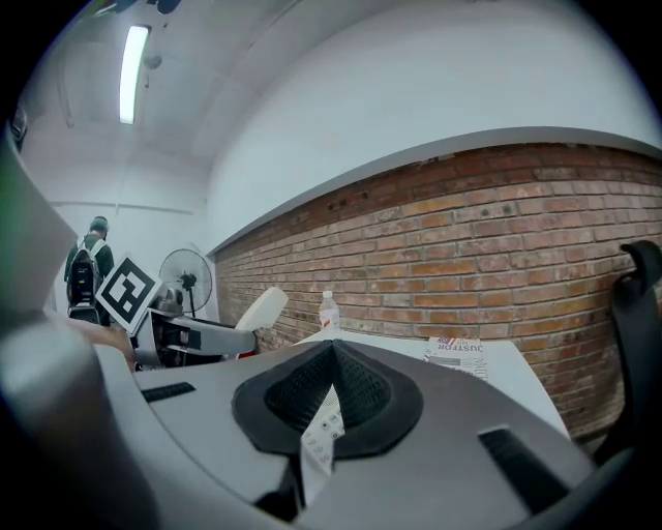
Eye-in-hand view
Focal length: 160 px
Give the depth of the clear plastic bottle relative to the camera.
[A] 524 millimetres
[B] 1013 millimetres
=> A
